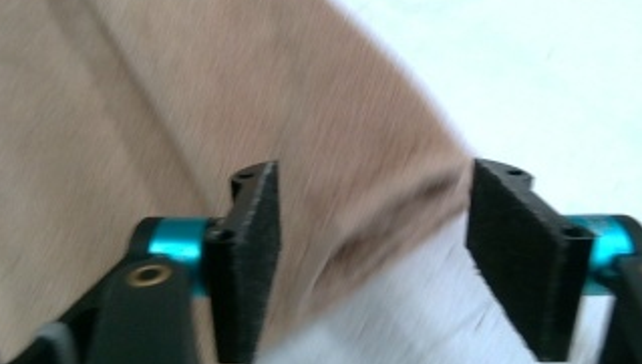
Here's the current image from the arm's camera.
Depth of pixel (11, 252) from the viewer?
The depth is 19.6 cm.
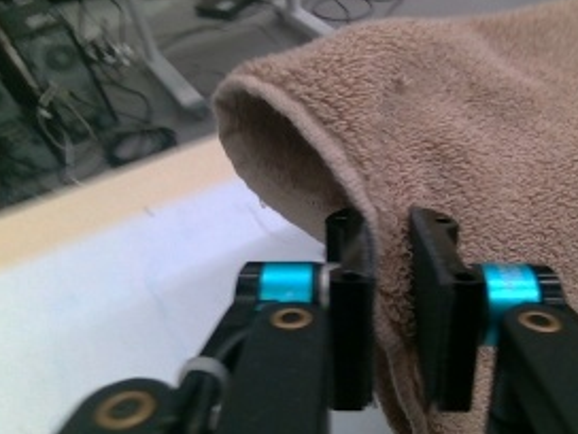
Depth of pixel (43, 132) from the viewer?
The depth is 142.1 cm.
